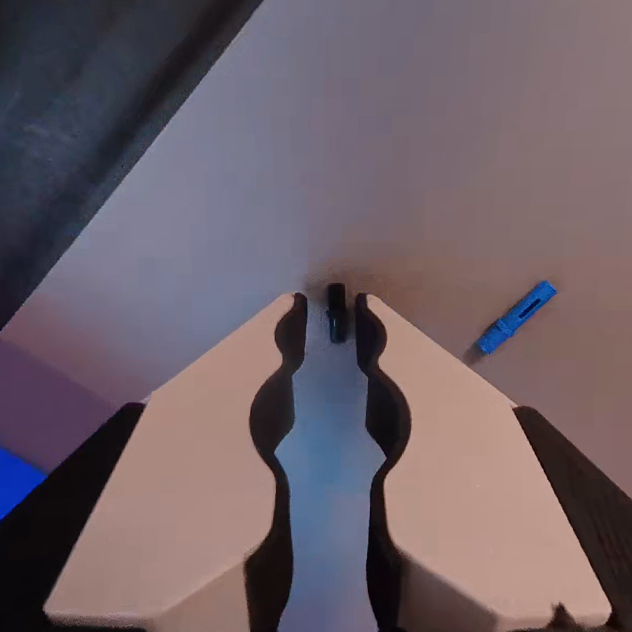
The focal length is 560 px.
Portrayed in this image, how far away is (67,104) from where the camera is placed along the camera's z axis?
0.155 meters

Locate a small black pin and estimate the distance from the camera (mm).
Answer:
(336, 313), 154 mm

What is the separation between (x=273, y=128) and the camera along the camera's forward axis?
0.485 feet

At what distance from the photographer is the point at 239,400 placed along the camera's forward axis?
0.316ft

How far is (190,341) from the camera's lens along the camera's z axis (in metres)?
0.169

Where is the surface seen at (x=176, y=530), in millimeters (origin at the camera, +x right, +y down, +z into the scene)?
(-18, 28, 72)

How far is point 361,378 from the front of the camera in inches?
6.38

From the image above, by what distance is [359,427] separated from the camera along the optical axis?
16.7 cm

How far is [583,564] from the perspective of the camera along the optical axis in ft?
0.219

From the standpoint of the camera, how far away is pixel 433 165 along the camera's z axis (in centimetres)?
14.4
